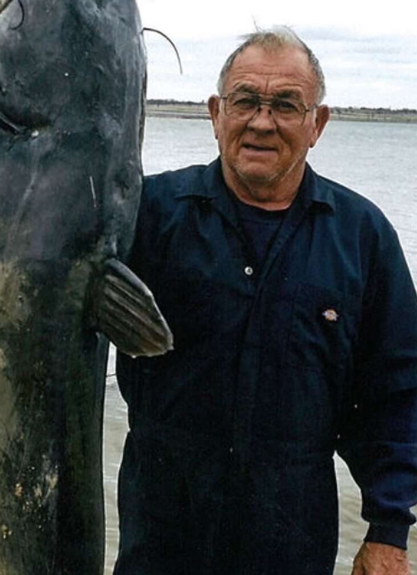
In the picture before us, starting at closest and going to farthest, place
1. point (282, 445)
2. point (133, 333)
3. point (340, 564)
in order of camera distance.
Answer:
point (133, 333) → point (282, 445) → point (340, 564)

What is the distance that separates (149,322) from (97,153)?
0.43m

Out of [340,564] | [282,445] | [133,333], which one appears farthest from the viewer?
[340,564]

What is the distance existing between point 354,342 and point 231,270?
0.44 m

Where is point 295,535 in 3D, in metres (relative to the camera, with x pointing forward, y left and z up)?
(2.72, -0.25, -0.72)

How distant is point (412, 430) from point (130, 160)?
48.4 inches

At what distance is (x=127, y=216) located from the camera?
7.48ft

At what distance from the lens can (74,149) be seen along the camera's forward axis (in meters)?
2.16

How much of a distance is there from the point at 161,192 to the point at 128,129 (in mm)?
555

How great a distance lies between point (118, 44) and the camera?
7.23 feet

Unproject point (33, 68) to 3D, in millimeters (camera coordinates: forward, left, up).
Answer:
(2120, 390, 486)

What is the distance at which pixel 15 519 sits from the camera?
2.18m

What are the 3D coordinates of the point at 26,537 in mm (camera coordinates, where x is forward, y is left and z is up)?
(2188, 429, -591)

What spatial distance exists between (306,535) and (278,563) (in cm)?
12

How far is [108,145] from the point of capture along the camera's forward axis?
2203mm

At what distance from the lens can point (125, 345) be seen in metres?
2.09

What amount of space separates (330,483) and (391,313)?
1.75ft

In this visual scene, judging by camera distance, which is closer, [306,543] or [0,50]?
[0,50]

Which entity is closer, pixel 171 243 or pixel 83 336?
pixel 83 336

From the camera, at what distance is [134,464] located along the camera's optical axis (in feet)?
9.07

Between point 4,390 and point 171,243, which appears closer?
point 4,390

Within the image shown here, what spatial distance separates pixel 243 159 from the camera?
2704mm

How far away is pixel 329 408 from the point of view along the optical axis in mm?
2758
